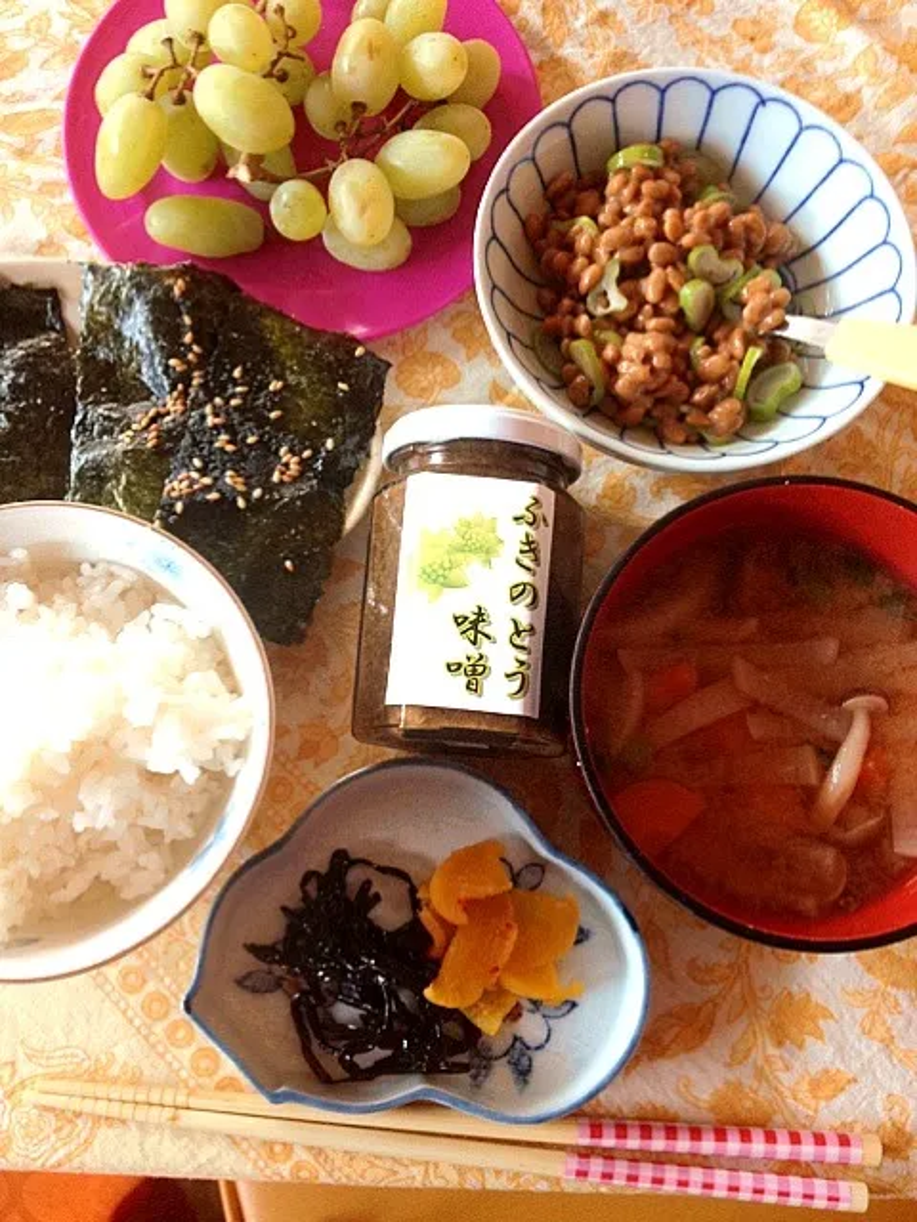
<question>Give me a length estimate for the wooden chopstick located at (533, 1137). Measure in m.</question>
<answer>0.220 m.</answer>
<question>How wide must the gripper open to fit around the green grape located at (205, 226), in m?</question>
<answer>0.017 m.</answer>
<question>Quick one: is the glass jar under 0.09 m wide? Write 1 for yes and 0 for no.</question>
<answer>1</answer>
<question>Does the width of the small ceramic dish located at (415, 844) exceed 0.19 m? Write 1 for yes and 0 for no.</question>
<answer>0</answer>
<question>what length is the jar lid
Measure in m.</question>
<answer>0.046 m.</answer>
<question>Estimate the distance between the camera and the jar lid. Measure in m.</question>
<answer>0.407 m.</answer>
